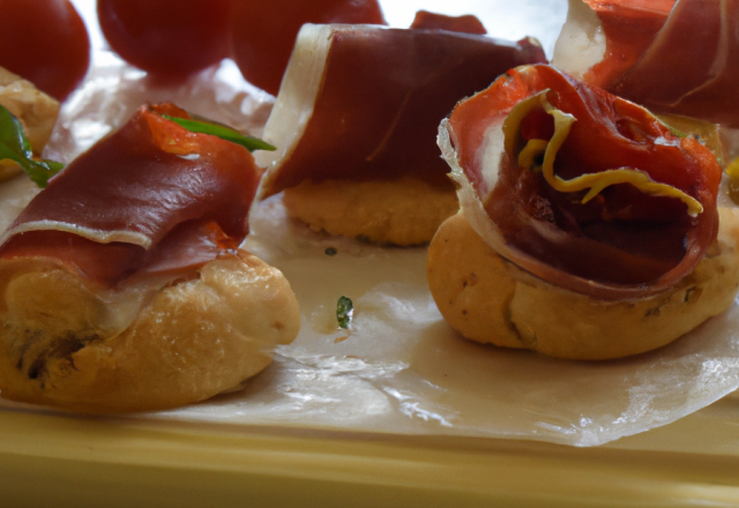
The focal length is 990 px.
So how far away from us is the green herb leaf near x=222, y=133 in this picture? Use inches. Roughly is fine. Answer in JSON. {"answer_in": 7}
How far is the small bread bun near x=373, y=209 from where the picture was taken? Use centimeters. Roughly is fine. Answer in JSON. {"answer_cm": 20}
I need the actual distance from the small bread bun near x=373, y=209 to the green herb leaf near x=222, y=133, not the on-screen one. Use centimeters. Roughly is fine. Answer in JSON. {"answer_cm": 4}
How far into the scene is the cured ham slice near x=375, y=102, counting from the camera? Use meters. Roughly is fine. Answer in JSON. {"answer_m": 0.20}
